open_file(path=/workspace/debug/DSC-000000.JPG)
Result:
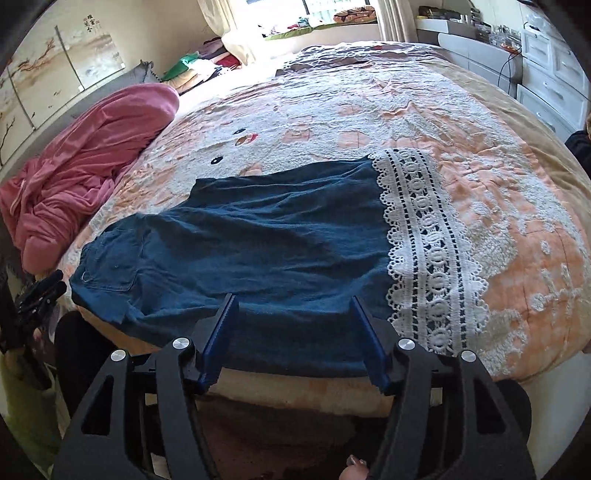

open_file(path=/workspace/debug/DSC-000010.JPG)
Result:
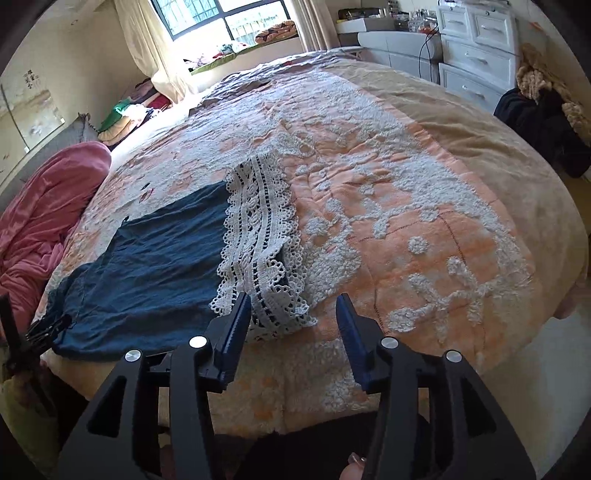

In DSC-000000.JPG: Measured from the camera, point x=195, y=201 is twenty-eight centimetres away.
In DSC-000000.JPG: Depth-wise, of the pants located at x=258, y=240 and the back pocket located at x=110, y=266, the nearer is the pants.
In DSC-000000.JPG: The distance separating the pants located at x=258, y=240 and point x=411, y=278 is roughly thirteen centimetres.
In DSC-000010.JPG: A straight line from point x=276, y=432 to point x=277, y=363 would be six centimetres long.
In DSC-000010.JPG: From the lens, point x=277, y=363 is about fourteen centimetres away.
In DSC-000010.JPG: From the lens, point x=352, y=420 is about eleven centimetres away.
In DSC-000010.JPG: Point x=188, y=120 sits seventy-four centimetres from the camera.
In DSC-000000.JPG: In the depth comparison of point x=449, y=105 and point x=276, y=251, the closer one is point x=276, y=251.
